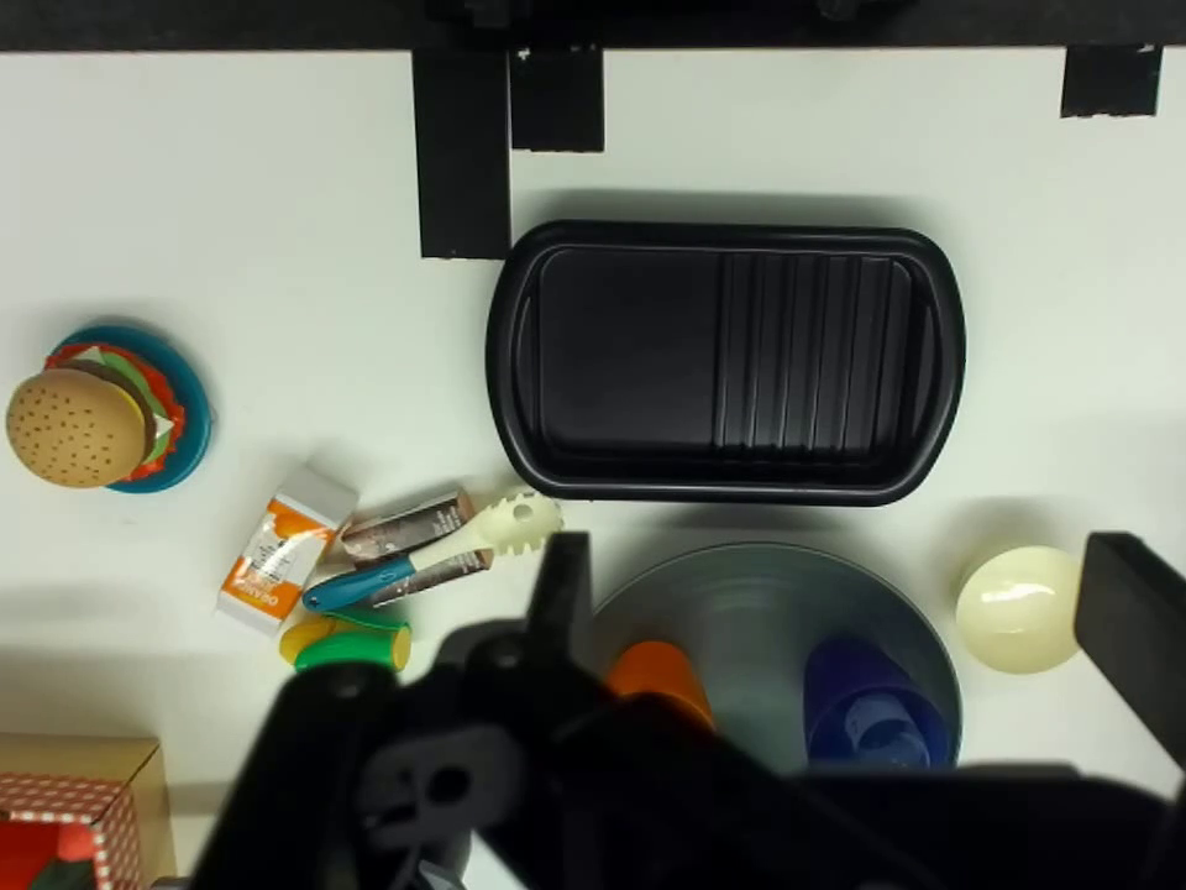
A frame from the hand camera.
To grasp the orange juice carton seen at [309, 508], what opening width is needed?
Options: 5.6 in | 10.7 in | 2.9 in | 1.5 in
1.5 in
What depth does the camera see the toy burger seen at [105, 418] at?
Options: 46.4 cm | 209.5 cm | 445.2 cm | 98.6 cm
46.4 cm
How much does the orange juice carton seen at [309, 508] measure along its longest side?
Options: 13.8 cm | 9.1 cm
9.1 cm
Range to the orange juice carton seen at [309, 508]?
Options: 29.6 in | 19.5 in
19.5 in
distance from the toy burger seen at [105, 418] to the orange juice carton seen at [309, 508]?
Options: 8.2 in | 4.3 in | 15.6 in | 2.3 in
4.3 in
